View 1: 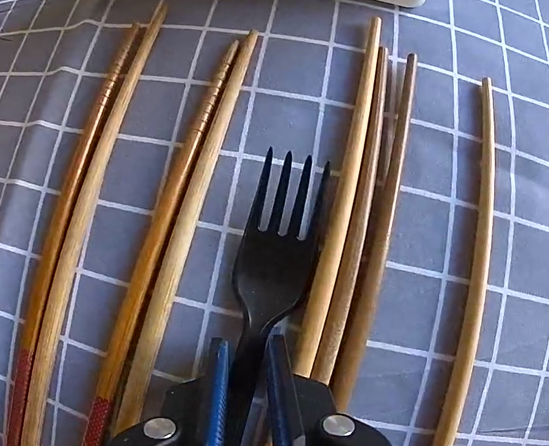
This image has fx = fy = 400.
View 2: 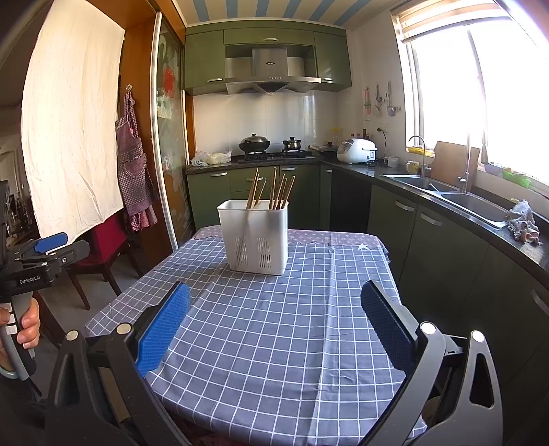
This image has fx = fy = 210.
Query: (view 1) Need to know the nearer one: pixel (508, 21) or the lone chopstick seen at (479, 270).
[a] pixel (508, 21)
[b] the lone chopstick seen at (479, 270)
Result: [b] the lone chopstick seen at (479, 270)
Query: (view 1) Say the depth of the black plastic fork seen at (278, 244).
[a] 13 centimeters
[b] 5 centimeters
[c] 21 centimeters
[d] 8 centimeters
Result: [a] 13 centimeters
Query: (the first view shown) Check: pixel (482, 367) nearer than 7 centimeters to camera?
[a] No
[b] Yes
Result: [a] No
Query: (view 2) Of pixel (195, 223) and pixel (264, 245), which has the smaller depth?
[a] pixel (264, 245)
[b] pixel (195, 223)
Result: [a] pixel (264, 245)
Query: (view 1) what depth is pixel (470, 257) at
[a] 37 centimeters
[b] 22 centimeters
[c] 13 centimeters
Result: [c] 13 centimeters
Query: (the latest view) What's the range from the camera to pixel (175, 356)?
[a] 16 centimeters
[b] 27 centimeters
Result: [b] 27 centimeters
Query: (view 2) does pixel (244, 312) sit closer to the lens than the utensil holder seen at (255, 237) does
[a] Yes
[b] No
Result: [a] Yes
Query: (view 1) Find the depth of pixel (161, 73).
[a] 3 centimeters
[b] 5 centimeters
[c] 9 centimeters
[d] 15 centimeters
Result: [d] 15 centimeters
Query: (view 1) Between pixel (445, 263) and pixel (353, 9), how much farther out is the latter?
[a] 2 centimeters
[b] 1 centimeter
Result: [a] 2 centimeters
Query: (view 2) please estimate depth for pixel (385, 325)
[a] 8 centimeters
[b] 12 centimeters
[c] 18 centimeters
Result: [a] 8 centimeters
